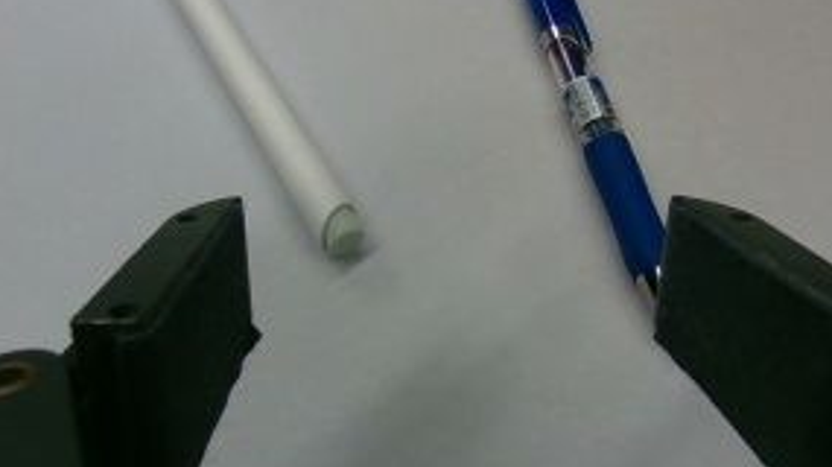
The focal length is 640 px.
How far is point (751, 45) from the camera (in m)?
0.195
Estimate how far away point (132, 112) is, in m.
0.195
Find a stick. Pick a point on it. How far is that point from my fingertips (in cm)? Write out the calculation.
Where the fingertips would meet: pixel (457, 235), depth ~ 11.4 cm
Stick: pixel (255, 91), depth ~ 19.0 cm
Forward = object depth - fingertip depth = 19.0 - 11.4 = 7.6 cm
Right of the fingertips ~ -5.4 cm
Down from the fingertips ~ -3.8 cm
Distance = sqrt(forward**2 + right**2 + down**2) = sqrt(7.6**2 + (-5.4)**2 + (-3.8)**2) = 10.1 cm
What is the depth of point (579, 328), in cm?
14.8
